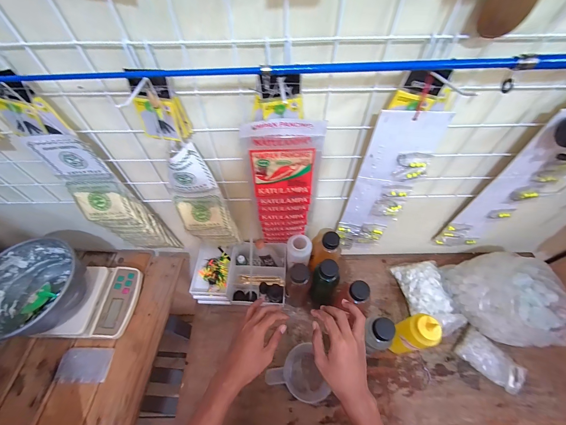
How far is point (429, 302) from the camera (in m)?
0.633
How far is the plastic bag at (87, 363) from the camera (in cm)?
53.8
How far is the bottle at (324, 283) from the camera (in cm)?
61.4
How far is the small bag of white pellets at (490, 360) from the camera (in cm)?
58.4
